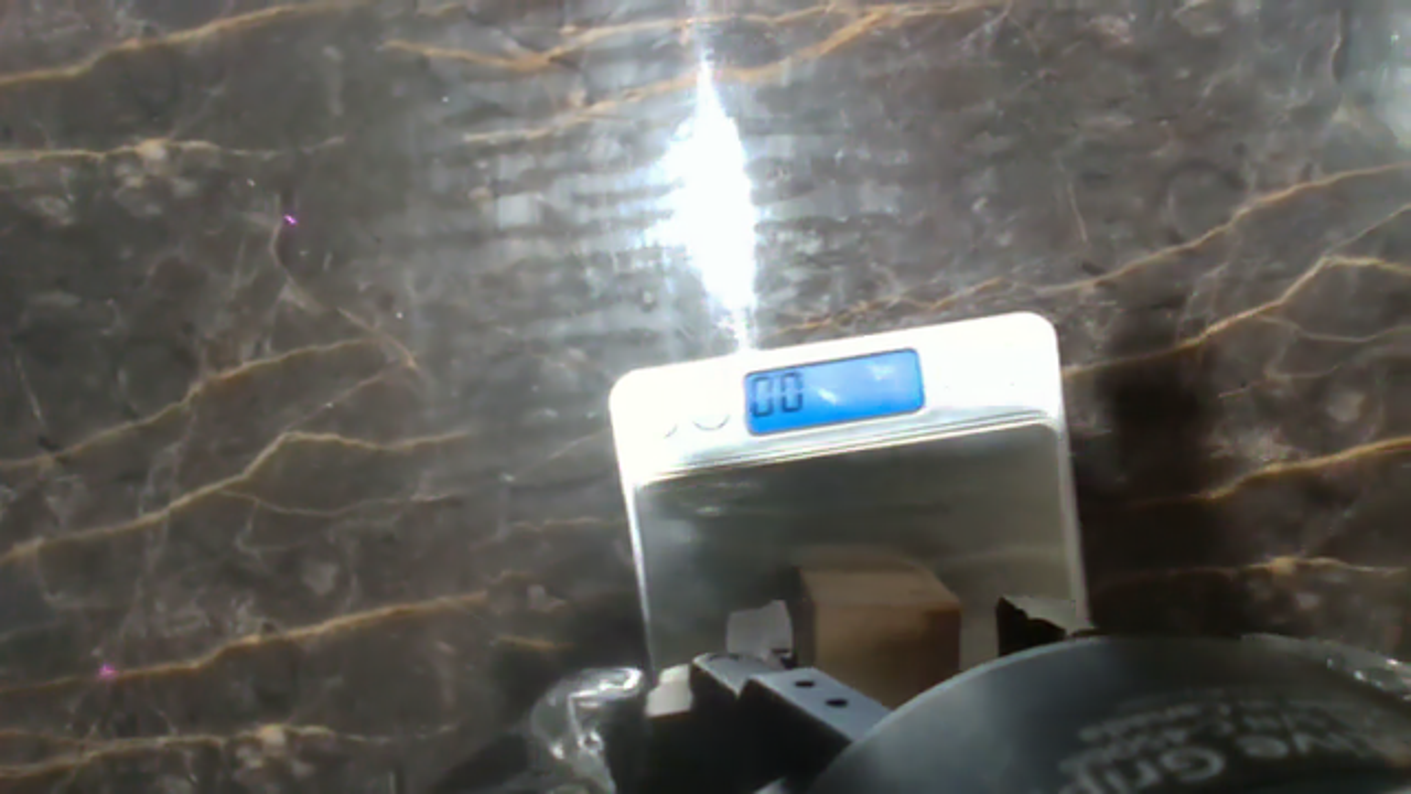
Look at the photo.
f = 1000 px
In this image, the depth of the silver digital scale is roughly 23.8 centimetres.
